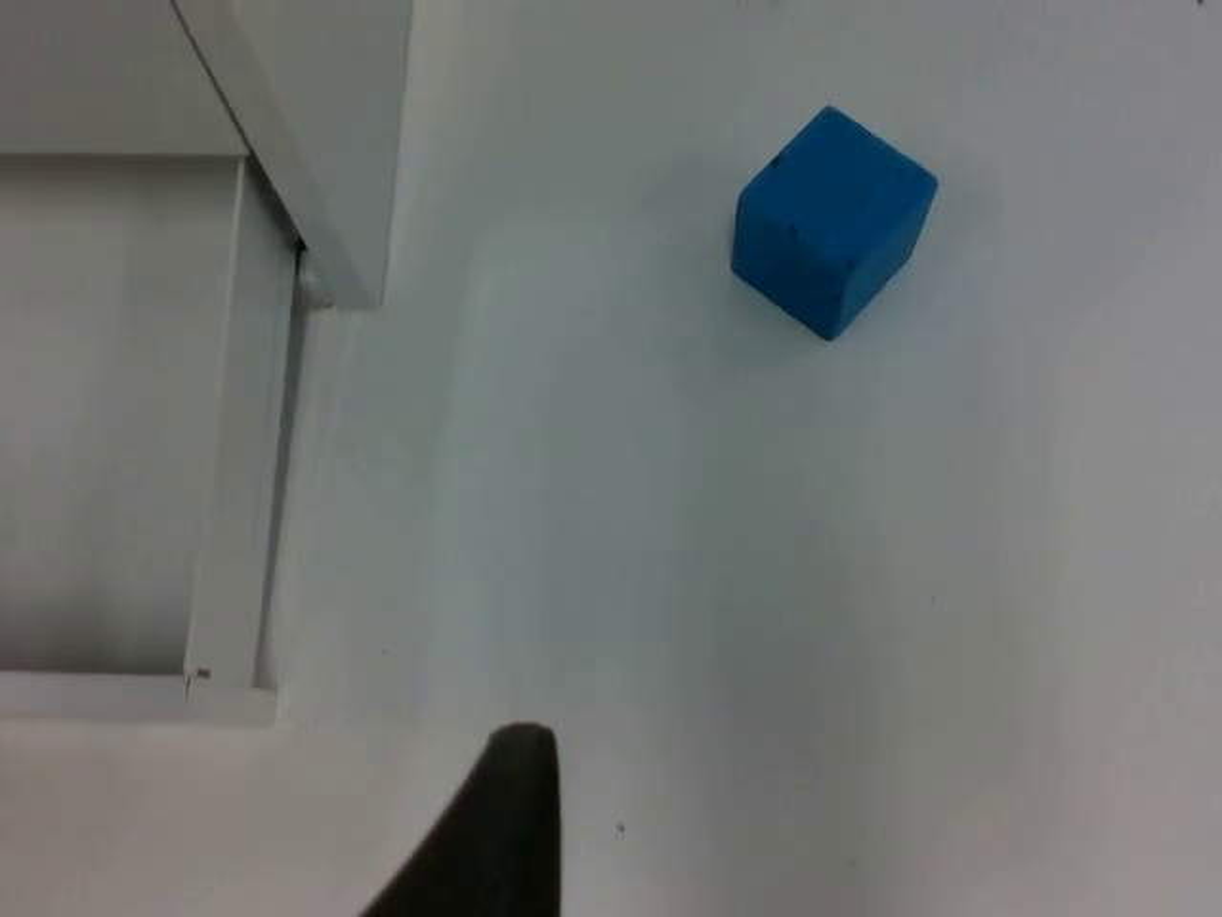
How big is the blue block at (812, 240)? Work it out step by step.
Physical span ~ 6.9 cm
Opposite edges: (769, 300), (886, 142)
Span in the image = sqrt((886 - 769)**2 + (300 - 142)**2) = 197 px
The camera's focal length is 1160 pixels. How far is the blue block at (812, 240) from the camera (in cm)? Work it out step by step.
Depth = focal length * physical span / span in the image = 1160 * 6.9 / 197 = 40.6 cm
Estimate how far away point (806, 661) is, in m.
0.40
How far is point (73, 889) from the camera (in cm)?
38.1
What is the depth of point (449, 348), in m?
0.45
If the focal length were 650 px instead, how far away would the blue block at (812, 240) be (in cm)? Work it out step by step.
Depth = focal length * physical span / span in the image = 650 * 6.9 / 197 = 22.8 cm
